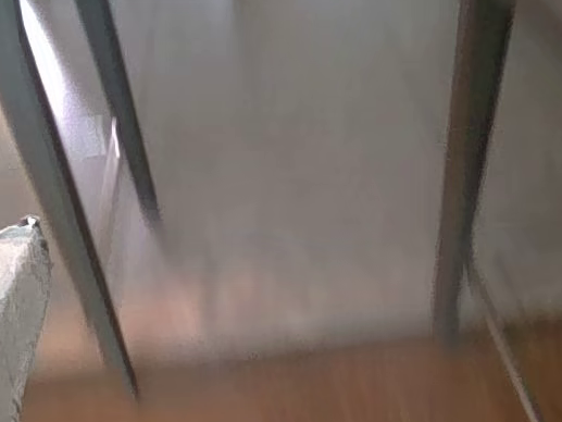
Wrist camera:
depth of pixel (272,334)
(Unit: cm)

100.1 cm

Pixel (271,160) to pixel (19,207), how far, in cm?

47.7 cm

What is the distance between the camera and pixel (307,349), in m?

0.973 m

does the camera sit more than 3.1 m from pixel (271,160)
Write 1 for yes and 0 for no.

0

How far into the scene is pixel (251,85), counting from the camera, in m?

1.599 m

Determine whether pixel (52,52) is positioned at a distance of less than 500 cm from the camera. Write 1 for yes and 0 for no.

1

